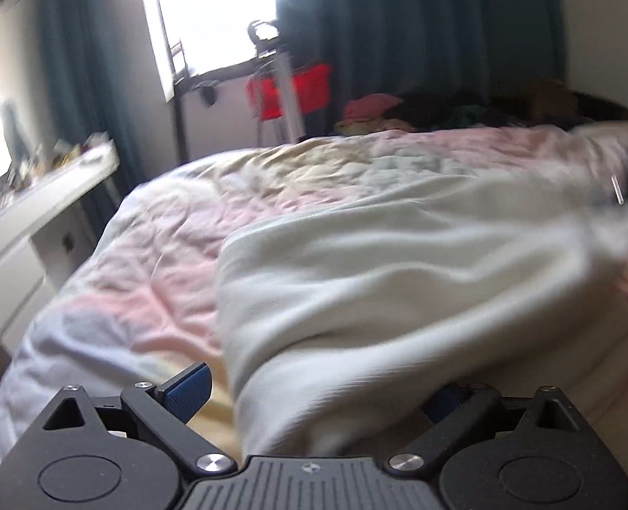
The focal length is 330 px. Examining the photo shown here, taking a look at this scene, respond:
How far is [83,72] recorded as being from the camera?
1.36 meters

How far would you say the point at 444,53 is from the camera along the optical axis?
58.75 inches

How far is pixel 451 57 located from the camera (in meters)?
1.50

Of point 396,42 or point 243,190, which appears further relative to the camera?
point 396,42

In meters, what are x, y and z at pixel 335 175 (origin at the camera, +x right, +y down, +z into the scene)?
(0.036, -0.136, 0.550)

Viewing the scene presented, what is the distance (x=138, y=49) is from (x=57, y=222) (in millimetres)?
1118

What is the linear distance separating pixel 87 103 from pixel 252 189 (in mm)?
1751

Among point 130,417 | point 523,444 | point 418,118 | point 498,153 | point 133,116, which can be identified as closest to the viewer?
point 523,444

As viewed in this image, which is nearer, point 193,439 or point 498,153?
point 193,439

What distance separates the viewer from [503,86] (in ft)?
5.11

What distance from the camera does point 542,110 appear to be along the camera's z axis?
4.507 ft

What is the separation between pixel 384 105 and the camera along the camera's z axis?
147.6 centimetres

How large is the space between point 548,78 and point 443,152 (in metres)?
1.86

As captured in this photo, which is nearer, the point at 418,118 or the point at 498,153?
the point at 498,153

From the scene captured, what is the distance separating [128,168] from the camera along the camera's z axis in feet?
5.53

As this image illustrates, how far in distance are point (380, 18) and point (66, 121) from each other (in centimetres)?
190.3

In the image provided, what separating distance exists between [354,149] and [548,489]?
659mm

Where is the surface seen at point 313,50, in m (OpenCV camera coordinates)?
(-0.002, -1.076, 1.483)

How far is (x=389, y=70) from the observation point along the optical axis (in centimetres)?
157.4

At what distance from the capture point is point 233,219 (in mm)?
453

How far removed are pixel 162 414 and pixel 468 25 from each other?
2118 mm

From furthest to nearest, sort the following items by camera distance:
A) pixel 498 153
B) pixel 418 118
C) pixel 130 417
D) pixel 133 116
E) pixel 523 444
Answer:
pixel 133 116
pixel 418 118
pixel 498 153
pixel 130 417
pixel 523 444

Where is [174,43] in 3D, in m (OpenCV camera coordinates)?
(-0.831, -1.312, 1.561)
